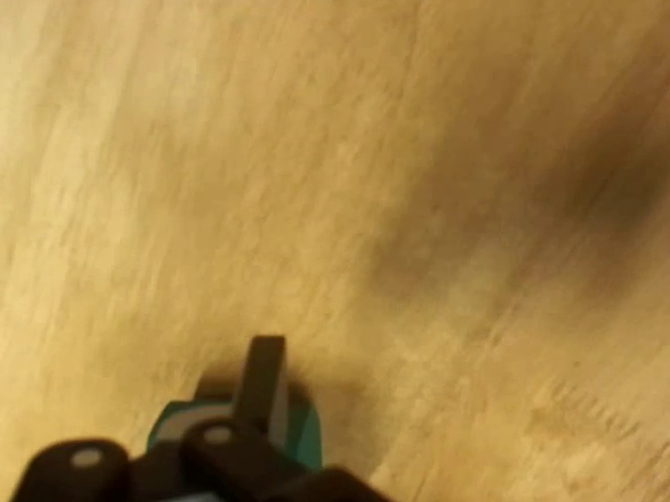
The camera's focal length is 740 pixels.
- Estimate the camera's range to the green block seen at (307,440). A rough figure will do.
- The camera is separated from the green block seen at (307,440) by 7 in.
- Work out how far point (441,82) is from the camera's viewpoint. A rough figure will do.
- In this image, the depth of point (441,82) is roughly 6 in.
- What distance is there between point (498,206) and point (209,352)? A rough figure will do.
- The distance of point (498,206) from point (209,352) is about 3 in.
- How far away from the viewer does point (38,126) sit? A rough figure will do.
- In camera coordinates, point (38,126) has a depth of 7 in.
- Work out how far the green block seen at (307,440) is from point (38,126). A rough figure will do.
- Going straight from the green block seen at (307,440) to point (38,126) covers 4 in.
- From where this photo was taken, how far away is point (174,129)? A rough figure will do.
- The depth of point (174,129) is 7 in.
